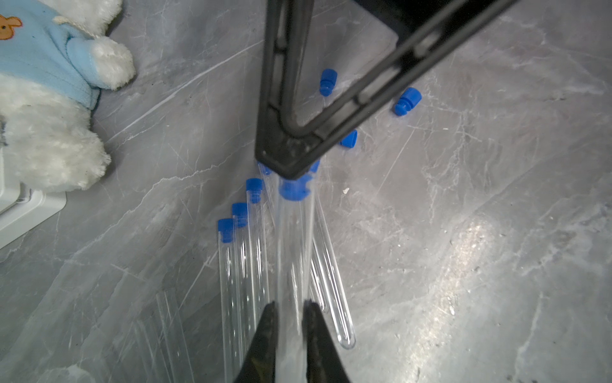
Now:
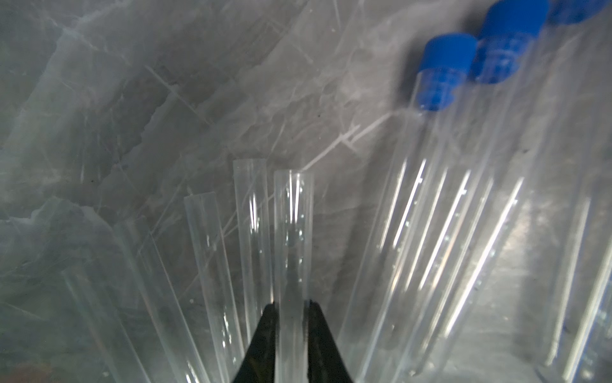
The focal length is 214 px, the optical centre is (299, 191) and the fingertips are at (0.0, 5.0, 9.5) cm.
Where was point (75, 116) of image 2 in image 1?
[68, 306]
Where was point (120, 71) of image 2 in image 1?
[96, 271]
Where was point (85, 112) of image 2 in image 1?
[75, 301]
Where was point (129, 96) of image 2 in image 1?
[101, 283]
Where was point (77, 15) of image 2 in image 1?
[73, 252]
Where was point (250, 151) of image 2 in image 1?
[166, 286]
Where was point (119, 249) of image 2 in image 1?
out of view
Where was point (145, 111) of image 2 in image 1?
[110, 287]
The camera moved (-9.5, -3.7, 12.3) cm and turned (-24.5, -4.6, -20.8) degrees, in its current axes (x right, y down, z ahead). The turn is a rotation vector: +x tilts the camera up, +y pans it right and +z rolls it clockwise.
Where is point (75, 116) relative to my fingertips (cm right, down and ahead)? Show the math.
Same point in image 1: (68, 306)
Lens distortion: small
Corrected for the turn = (68, 306) rotated by (24.5, 4.6, 20.8) degrees = (104, 130)
Disparity in x = 104 - 75 = 29 px
Pixels from centre = 104 - 299 = -195 px
Depth = (focal length · move right - pixels from centre · move ahead) / disparity = (214 · (-9.5) - (-195) · 12.3) / 29 = (-2033 - (-2398.5)) / 29 = 365.5 / 29 = 12.6 cm
Right of the camera ≈ -13.3 cm
Down from the camera ≈ -4.1 cm
Offset = (right, down, depth) - fingertips = (-13.3, -4.1, 12.6) - (0.0, 5.0, 9.5) = (-13.3, -9.1, 3.1) cm
Is that point where the fingertips would close? no
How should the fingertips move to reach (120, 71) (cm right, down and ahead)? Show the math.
Same point in image 1: (96, 271)
Lens distortion: small, but non-square pixels can throw off triangulation
Depth by eye ≈ 12.2 cm
Right of the camera ≈ -10.3 cm
Down from the camera ≈ -6.5 cm
Offset = (right, down, depth) - fingertips = (-10.3, -6.5, 12.2) - (0.0, 5.0, 9.5) = (-10.3, -11.5, 2.7) cm
Is that point where the fingertips would close? no
